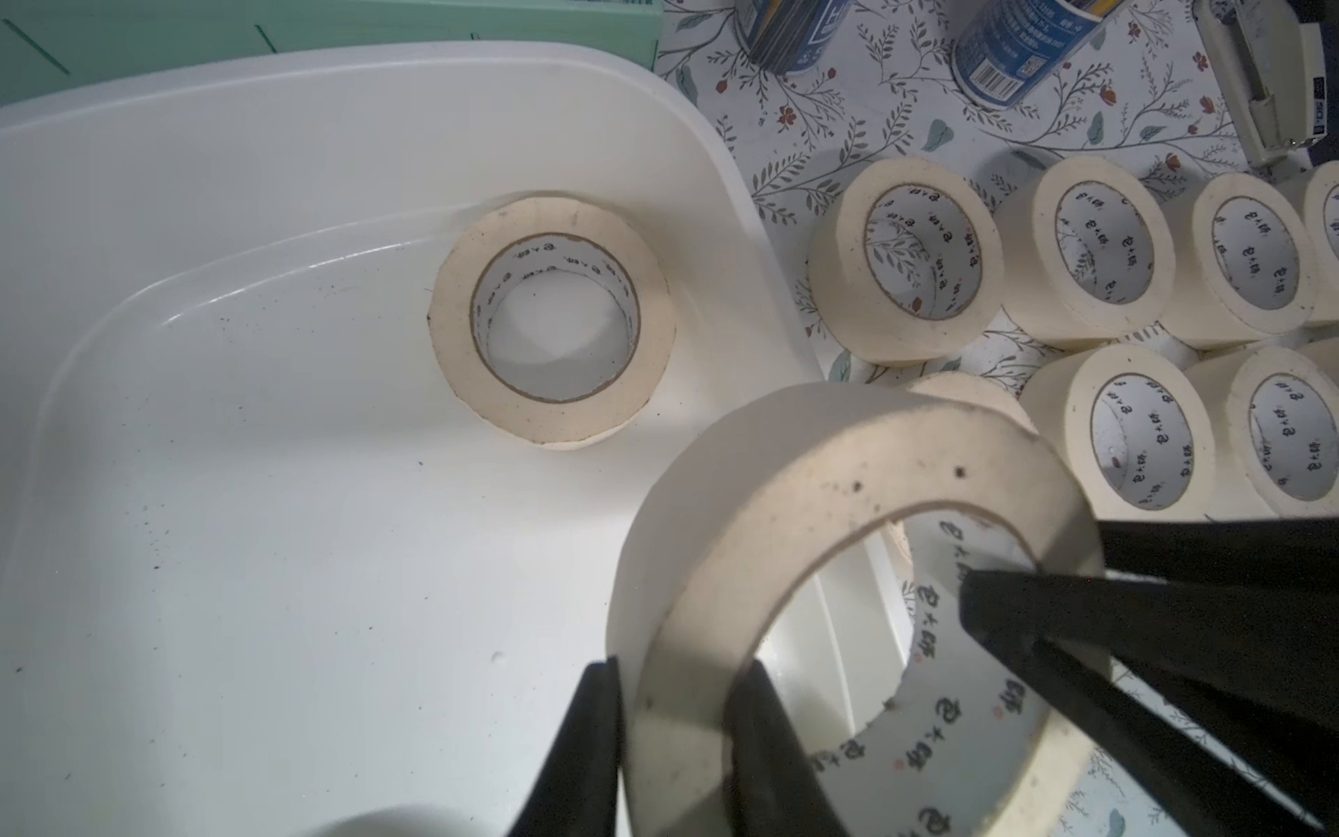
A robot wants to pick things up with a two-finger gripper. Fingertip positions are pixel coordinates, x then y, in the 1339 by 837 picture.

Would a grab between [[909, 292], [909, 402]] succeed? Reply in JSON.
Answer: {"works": false, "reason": "blocked"}

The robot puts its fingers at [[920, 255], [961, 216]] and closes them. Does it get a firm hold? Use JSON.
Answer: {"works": true}

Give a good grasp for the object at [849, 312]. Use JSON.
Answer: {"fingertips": [[916, 306], [955, 366]]}

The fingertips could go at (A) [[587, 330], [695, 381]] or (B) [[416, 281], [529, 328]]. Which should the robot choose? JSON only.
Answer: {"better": "B", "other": "blocked"}

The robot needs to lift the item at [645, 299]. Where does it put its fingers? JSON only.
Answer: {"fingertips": [[421, 345], [512, 338]]}

